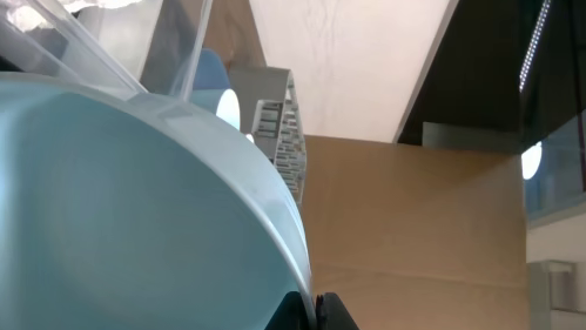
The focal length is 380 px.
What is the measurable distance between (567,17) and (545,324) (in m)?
3.092

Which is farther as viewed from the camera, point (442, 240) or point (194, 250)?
point (442, 240)

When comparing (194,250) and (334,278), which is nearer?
(194,250)

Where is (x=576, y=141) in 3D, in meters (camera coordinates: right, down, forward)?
(2.025, -0.169, 2.628)

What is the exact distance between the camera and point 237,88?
2.092 ft

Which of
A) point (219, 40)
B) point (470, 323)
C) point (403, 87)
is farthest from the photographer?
point (470, 323)

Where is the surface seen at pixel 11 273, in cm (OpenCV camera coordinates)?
(-9.5, 3.6, 13.0)

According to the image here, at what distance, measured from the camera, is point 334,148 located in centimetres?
126.6

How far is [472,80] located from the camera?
0.922 m

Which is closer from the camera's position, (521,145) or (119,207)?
(119,207)

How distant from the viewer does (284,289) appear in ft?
0.416

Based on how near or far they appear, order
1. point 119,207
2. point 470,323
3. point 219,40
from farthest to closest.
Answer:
point 470,323 > point 219,40 > point 119,207

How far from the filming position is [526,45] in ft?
2.653

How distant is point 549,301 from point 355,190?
9.253 feet

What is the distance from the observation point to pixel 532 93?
0.971m

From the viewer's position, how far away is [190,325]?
0.479ft

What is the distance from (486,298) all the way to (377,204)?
42.1 cm

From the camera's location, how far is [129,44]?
0.266 m

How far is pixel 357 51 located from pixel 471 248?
0.714 meters

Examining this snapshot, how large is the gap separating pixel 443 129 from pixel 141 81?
109.0 centimetres

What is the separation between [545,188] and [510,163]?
2.015 m

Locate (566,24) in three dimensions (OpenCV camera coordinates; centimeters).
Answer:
(59.0, -30.4, 79.7)

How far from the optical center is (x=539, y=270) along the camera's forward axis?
3073 millimetres
